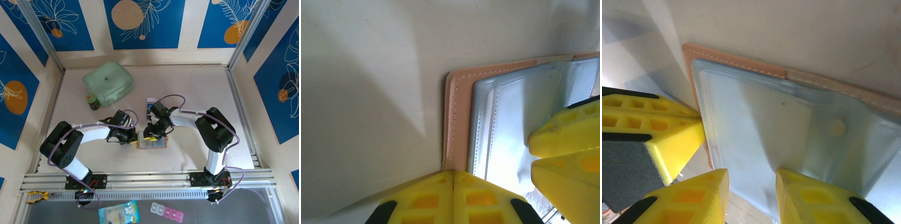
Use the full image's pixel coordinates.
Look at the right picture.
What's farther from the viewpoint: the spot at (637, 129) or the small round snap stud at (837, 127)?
The spot at (637, 129)
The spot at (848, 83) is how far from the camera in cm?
5.7cm
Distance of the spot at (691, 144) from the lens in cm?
11.4cm
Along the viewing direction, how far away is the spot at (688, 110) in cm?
12.4cm
